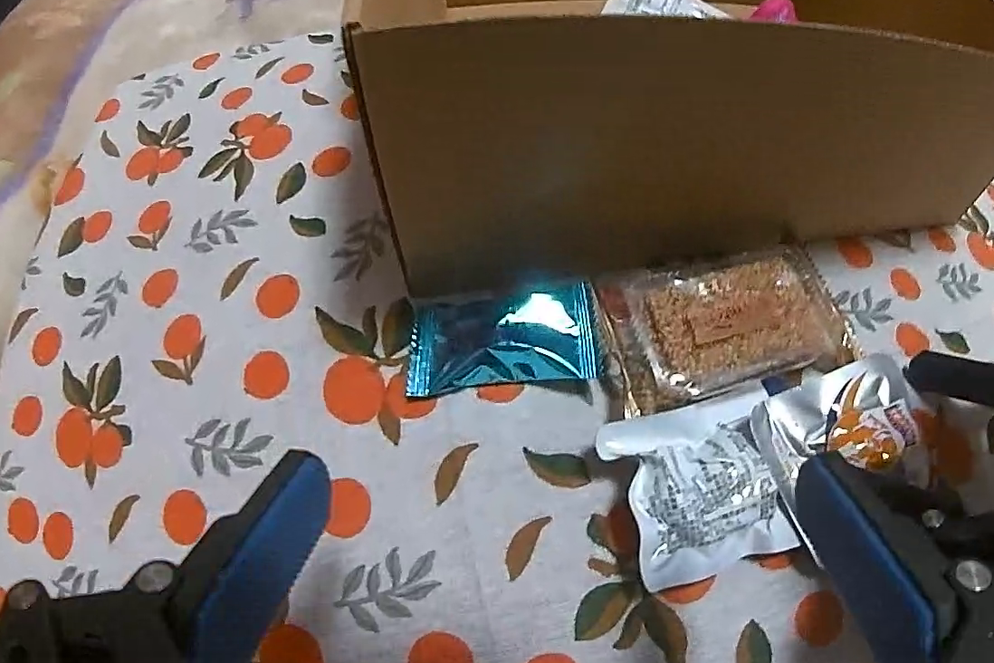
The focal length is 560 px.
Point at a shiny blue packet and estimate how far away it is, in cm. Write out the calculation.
Pixel: (534, 334)
Edge pixels: (410, 349), (594, 328)
Size in pixels = √((594 − 410)² + (349 − 328)²) = 185 px
Real size ≈ 6.9 cm
Distance from the camera = focal length × real size / size in pixels = 560 × 6.9 / 185 = 20.9 cm
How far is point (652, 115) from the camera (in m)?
0.155
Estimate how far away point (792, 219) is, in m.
0.225
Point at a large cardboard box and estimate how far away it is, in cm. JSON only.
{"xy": [539, 134], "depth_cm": 15.3}
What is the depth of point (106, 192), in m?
0.233
